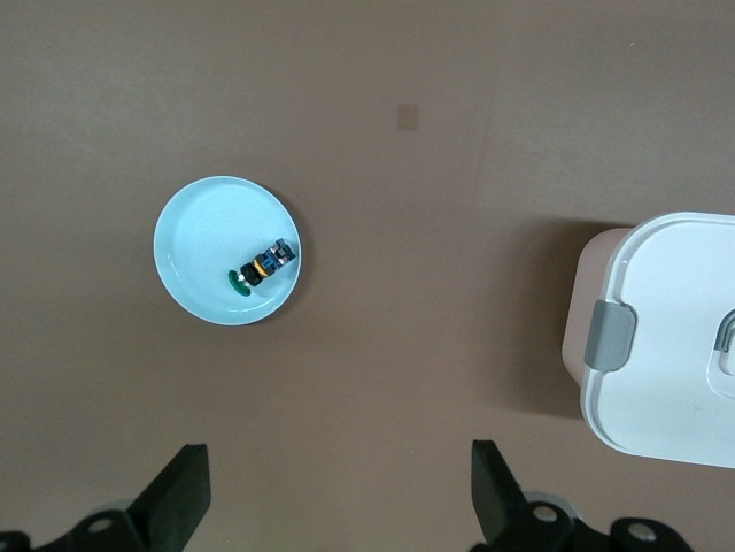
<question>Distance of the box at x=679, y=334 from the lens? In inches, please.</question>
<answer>15.7 inches</answer>
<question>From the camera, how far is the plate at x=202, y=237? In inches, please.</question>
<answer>22.1 inches</answer>
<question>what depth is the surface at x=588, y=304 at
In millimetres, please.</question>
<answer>452 millimetres</answer>
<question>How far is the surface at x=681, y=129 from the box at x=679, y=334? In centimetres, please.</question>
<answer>26.5 centimetres</answer>
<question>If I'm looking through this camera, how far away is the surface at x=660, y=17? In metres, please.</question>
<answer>0.494 metres</answer>
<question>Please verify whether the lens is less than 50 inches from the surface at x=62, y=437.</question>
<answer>yes</answer>
